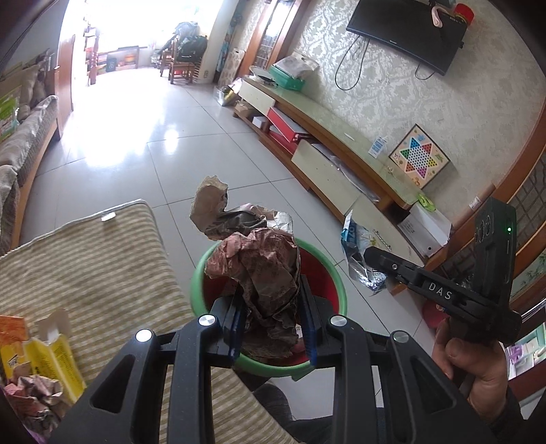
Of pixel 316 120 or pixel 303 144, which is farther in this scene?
pixel 303 144

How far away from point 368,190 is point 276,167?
2.026ft

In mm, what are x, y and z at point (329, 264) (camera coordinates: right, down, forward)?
(101, 61, 365)

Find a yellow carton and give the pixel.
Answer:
(55, 348)

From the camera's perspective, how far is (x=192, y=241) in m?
0.79

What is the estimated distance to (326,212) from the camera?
46.83 inches

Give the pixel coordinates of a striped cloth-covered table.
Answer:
(91, 266)

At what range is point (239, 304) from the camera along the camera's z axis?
89mm

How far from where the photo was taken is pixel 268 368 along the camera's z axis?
0.22m

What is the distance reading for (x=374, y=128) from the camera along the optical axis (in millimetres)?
1138

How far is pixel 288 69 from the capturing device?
132.3cm

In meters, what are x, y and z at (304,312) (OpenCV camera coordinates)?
(0.013, 0.036, 0.086)

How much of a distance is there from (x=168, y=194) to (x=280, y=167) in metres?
0.74

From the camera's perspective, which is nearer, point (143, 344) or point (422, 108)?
point (143, 344)

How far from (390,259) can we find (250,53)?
8.052 feet

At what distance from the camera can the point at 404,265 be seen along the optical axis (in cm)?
16.2

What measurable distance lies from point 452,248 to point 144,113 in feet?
7.90

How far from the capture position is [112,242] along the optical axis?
0.23m

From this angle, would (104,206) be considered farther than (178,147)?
No

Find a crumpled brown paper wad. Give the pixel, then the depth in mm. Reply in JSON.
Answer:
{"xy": [256, 266], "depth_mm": 88}
